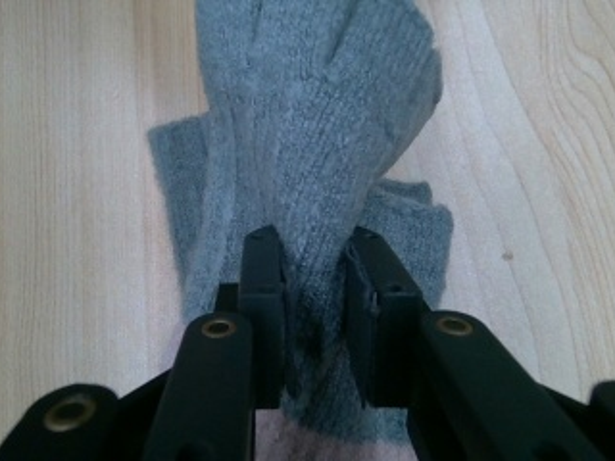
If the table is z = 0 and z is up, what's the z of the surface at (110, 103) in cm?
0.0 centimeters
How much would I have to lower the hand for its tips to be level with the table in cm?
6.3 centimeters
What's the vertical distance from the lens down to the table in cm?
17.6 centimeters
